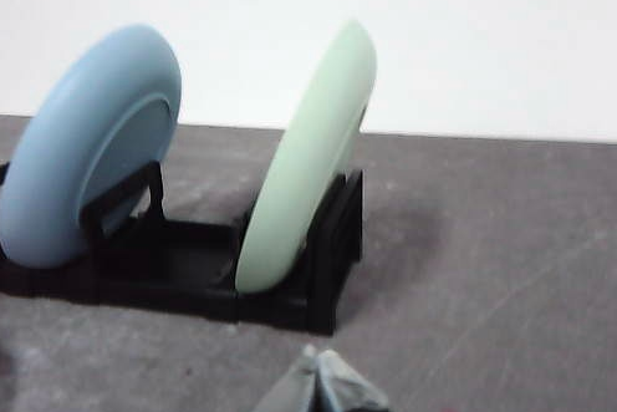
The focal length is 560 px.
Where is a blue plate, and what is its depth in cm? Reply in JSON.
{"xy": [85, 147], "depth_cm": 34.8}
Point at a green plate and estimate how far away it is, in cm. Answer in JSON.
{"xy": [310, 147], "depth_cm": 29.7}
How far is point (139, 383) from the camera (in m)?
0.34
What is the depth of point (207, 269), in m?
0.46
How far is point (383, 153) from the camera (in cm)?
70.1
